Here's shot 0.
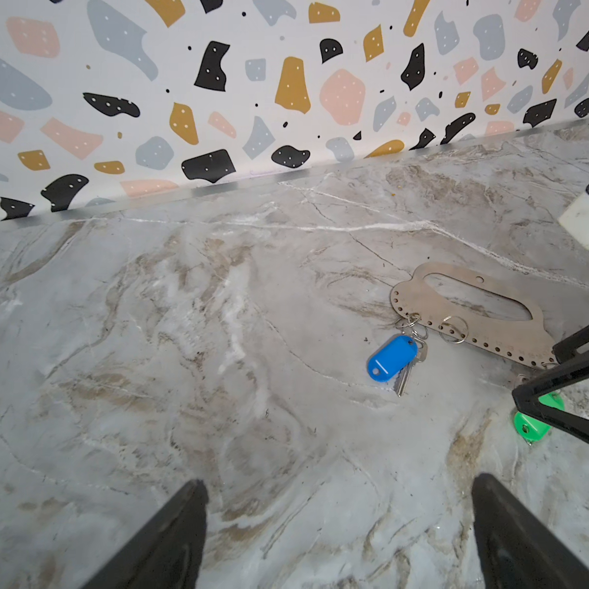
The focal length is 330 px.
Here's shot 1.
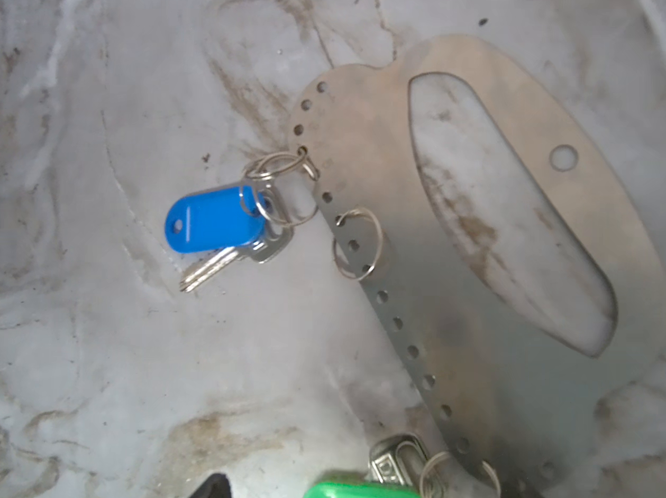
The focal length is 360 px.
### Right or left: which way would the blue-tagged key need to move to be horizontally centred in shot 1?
Right

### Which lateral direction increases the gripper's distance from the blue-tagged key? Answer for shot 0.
Left

